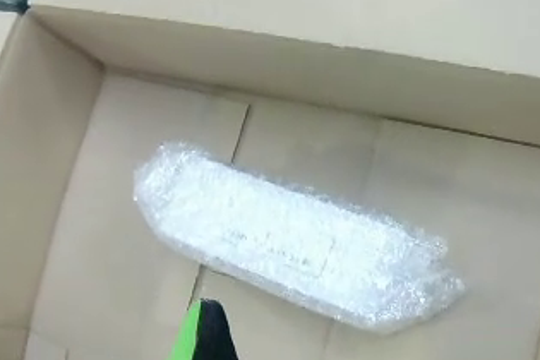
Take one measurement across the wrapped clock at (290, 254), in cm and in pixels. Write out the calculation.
Actual size ≈ 5.4 cm
Edge pixels: (276, 294), (313, 194)
Apparent size = √((313 − 276)² + (294 − 194)²) = 107 px
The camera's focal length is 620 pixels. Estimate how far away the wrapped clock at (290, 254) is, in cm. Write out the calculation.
Depth = focal length × actual size / apparent size = 620 × 5.4 / 107 = 31.3 cm
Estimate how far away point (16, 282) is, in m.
0.384
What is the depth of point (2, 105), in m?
0.350
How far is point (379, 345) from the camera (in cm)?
35.9
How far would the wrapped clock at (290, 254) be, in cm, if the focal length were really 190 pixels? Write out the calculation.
Depth = focal length × actual size / apparent size = 190 × 5.4 / 107 = 9.6 cm
